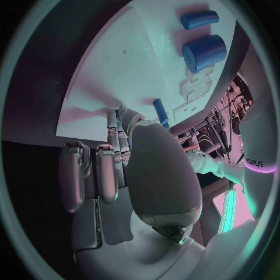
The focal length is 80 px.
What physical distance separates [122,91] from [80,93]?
5.7 centimetres

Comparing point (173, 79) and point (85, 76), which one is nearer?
point (85, 76)

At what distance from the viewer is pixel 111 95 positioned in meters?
0.102

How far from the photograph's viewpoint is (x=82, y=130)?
0.527 feet

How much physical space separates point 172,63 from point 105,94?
0.337 feet

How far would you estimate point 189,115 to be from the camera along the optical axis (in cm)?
29.0

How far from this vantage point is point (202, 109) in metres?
0.288

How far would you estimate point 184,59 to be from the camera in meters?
0.077

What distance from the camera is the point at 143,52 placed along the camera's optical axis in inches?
2.57

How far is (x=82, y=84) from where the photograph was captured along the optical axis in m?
0.070

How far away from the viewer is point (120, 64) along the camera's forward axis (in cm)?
6.9

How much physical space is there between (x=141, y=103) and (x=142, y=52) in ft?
0.248

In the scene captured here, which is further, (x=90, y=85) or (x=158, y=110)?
(x=158, y=110)

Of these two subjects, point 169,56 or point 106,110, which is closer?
point 169,56

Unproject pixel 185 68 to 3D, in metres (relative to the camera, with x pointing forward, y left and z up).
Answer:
(0.097, -0.080, 0.096)

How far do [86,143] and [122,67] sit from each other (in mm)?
220

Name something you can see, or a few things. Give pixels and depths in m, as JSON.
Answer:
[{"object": "peg", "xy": [159, 110], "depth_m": 0.130}]

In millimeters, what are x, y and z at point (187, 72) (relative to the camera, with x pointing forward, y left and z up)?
(105, -89, 96)
